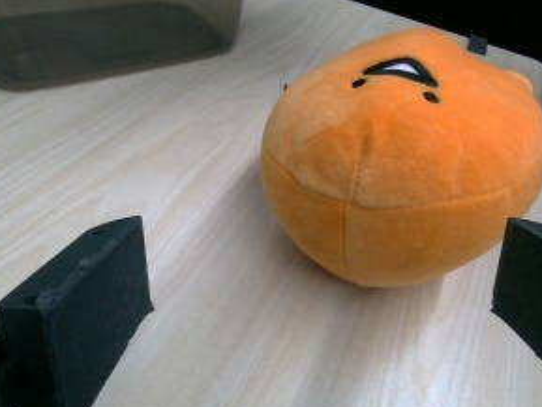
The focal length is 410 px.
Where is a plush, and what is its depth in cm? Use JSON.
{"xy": [404, 156], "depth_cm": 13.5}
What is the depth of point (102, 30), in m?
0.28
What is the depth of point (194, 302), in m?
0.19
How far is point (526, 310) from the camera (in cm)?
8.9
